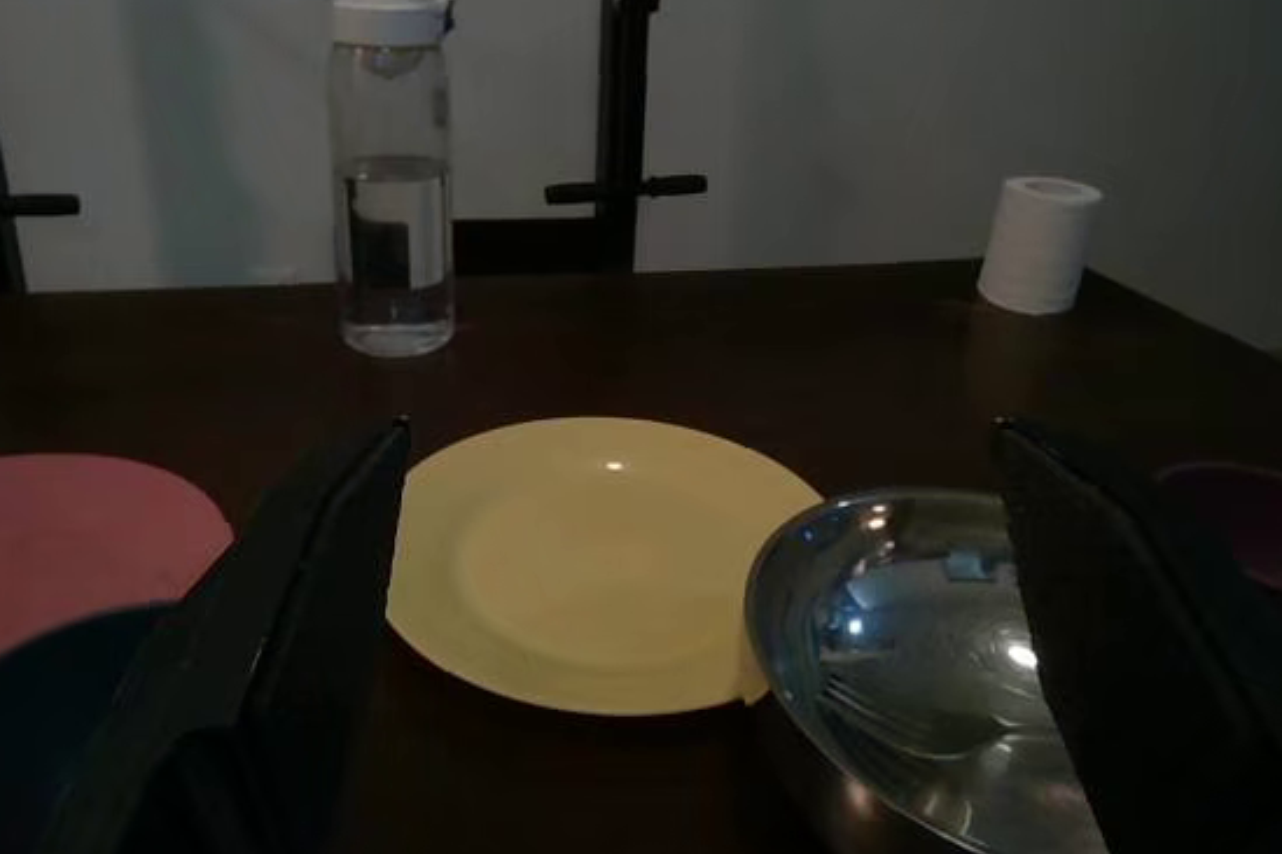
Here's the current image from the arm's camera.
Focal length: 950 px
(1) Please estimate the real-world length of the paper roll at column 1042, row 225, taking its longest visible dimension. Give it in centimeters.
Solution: 10.4 cm
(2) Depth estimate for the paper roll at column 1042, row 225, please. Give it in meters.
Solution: 0.697 m
